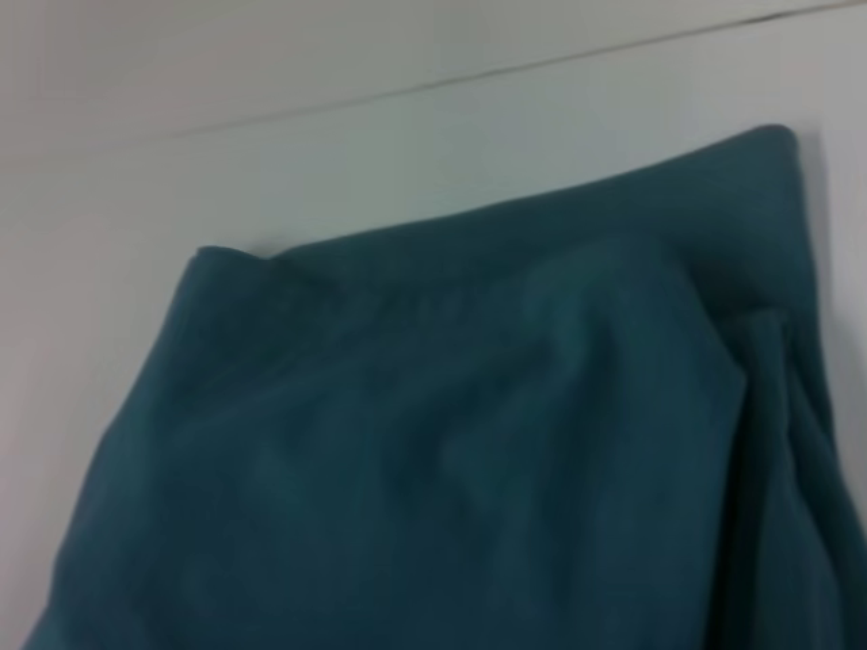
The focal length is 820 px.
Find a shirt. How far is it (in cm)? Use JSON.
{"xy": [446, 446], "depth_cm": 24.8}
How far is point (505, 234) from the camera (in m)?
0.320
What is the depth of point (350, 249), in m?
0.359
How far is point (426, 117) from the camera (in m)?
0.371
